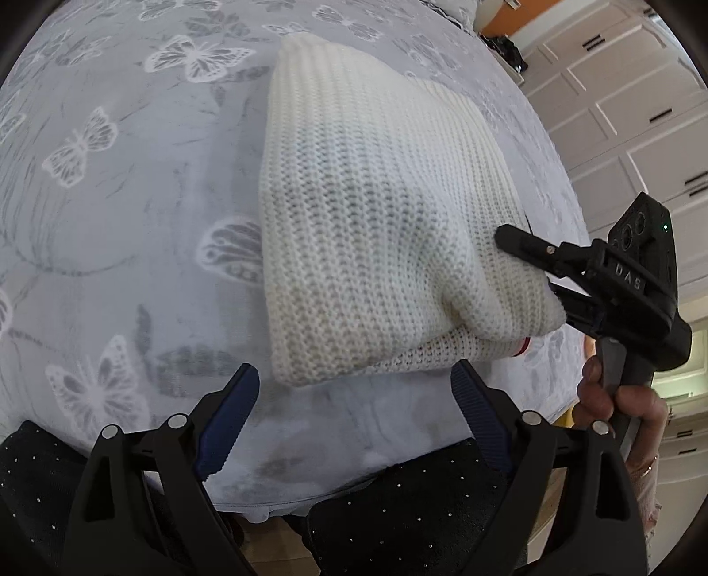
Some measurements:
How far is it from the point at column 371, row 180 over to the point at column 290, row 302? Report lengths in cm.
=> 6.8
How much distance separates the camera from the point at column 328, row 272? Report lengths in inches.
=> 4.8
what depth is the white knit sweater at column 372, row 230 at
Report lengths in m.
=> 0.127
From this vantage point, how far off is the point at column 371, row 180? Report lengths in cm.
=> 12.3
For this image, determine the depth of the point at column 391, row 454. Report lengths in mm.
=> 152
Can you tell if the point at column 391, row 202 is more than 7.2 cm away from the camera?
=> Yes.
